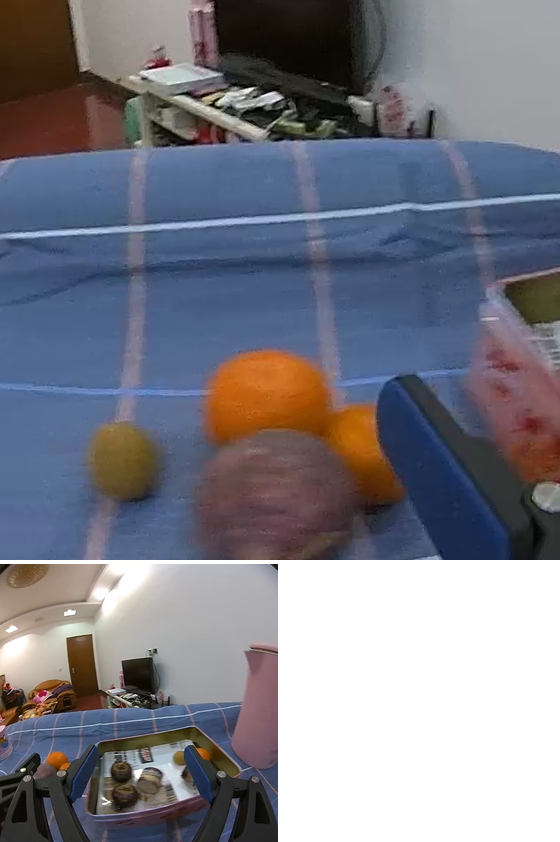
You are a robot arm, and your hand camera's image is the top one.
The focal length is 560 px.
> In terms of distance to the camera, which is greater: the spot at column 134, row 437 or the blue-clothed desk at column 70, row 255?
the blue-clothed desk at column 70, row 255
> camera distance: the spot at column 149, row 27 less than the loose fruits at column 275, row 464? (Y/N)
N
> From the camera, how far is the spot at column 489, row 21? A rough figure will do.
121 cm
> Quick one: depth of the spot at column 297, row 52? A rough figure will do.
164 cm
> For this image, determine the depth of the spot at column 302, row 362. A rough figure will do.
21 cm
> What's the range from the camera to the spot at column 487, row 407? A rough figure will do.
22 cm
